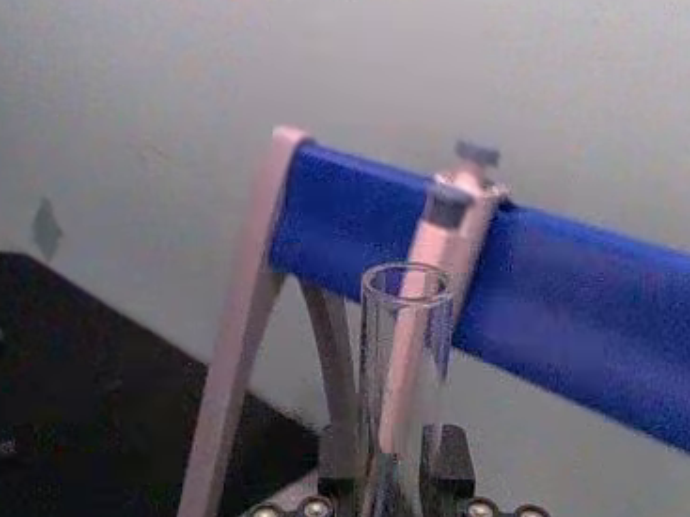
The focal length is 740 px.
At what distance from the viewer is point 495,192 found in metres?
0.309

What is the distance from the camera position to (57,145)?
78.4 centimetres

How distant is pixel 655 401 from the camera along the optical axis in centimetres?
27.3

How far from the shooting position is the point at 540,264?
30.2cm

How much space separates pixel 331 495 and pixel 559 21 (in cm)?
32.1

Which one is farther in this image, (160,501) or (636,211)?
(160,501)

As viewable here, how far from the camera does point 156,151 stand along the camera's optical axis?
2.196 feet

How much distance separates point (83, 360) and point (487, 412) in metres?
0.385

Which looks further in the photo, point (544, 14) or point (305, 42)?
point (305, 42)

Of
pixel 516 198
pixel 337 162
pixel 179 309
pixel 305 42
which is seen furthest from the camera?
pixel 179 309

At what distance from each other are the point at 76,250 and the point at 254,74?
0.370 metres

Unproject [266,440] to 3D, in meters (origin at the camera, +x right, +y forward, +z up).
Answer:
(-0.062, 0.596, -0.144)

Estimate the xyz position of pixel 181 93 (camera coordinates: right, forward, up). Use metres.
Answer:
(-0.139, 0.624, 0.141)

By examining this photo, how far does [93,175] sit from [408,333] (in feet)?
2.242

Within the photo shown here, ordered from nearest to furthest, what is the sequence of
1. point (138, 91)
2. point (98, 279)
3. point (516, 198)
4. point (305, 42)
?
point (516, 198), point (305, 42), point (138, 91), point (98, 279)

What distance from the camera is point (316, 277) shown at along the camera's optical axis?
38.4 centimetres

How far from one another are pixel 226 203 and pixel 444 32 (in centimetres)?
26.0

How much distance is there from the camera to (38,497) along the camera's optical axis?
0.518m

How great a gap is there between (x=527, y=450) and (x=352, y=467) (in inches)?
14.10

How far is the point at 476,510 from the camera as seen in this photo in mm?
140

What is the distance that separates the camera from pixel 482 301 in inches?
12.55

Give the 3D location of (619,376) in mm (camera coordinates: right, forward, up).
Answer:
(104, 282, -45)
